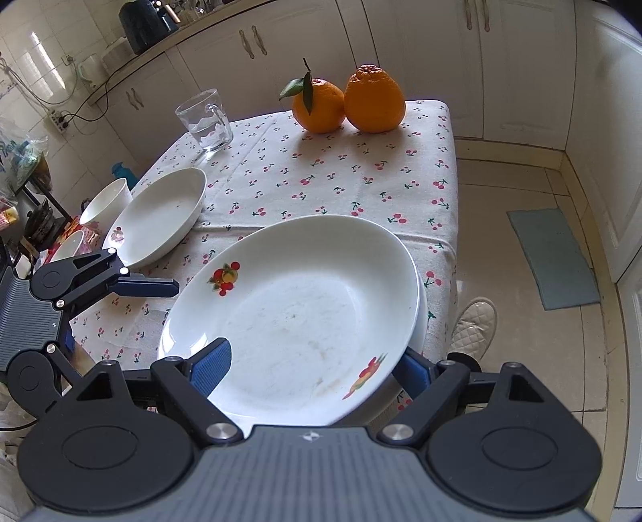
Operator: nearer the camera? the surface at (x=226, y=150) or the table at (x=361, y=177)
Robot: the table at (x=361, y=177)
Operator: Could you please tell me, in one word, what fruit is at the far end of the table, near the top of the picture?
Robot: Oranges
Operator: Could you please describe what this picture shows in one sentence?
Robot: A black gripper reaches towards a large white dish on a table with a floral cloth in a kitchen, with a bowl, a clear glass and two orange fruits further back.
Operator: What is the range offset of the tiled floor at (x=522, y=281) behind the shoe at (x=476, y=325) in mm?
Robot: 146 mm
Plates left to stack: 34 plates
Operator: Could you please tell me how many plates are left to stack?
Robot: There are 34 plates left to stack.
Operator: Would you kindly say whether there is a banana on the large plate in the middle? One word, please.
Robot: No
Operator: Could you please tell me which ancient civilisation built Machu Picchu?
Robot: The Inca
